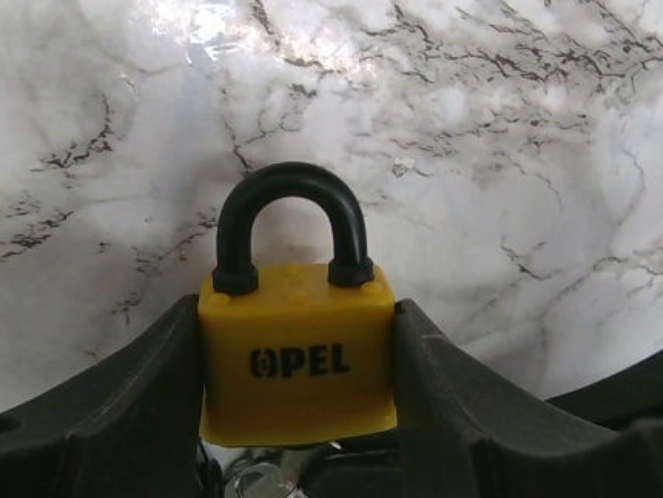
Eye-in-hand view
Q1. Compare the surface at 14,210 with the surface at 662,208: which one is closer to the camera?
A1. the surface at 14,210

Q2. Work out which of the surface at 461,111 and the surface at 104,133 is closer to the camera.
A2. the surface at 104,133

Q3. How far into the scene is the small yellow padlock at 296,358, counting from the camera?
A3. around 13.3 cm

Q4. Say whether the surface at 659,216 is located less than 10 cm from the camera that shot this.
A4. no

Q5. Okay, the surface at 523,360 versus the surface at 420,84: which one's closer to the camera?
A5. the surface at 420,84

